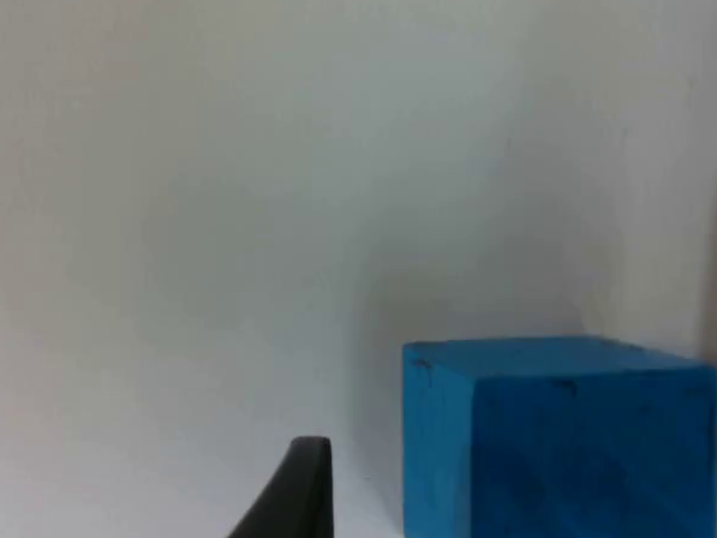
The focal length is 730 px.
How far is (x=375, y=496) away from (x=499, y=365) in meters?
0.054

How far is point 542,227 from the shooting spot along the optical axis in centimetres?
18.2

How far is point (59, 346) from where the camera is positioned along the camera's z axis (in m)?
0.161

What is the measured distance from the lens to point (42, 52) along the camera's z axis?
0.525 feet

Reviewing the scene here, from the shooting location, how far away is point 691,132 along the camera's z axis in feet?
0.622

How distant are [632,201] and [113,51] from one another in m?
0.128

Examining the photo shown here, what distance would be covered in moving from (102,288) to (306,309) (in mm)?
45

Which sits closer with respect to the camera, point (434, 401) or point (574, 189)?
point (434, 401)

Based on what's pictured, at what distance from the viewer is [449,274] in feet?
0.584

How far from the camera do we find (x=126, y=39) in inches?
6.43

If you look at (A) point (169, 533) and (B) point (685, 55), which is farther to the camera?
(B) point (685, 55)

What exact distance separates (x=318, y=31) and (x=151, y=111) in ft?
0.138

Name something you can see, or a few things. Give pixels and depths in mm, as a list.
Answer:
- blue cube (561, 446): 132 mm

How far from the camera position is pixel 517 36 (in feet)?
0.592

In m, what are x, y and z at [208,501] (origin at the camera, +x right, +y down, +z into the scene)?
(-0.034, 0.053, 0.168)

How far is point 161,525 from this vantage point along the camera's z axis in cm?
16.6

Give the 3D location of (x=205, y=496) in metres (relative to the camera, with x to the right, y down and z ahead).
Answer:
(-0.035, 0.052, 0.168)
